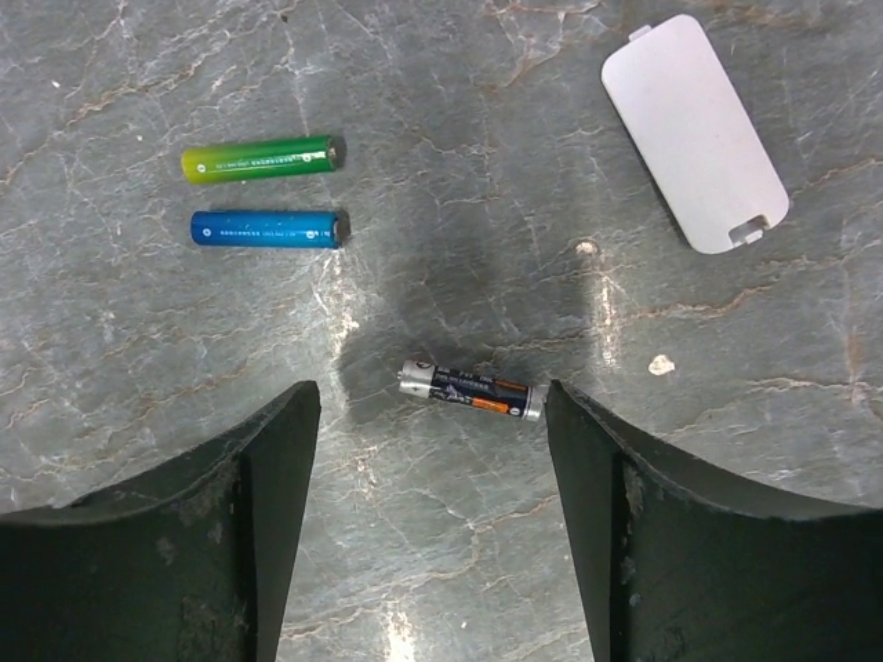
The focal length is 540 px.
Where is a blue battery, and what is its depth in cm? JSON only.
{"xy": [269, 229], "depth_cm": 15.2}
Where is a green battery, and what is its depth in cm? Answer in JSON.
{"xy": [264, 162], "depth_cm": 14.9}
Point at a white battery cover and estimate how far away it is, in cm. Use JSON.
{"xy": [693, 131], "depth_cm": 14.1}
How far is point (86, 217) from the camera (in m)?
0.17
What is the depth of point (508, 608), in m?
0.18
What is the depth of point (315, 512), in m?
0.18
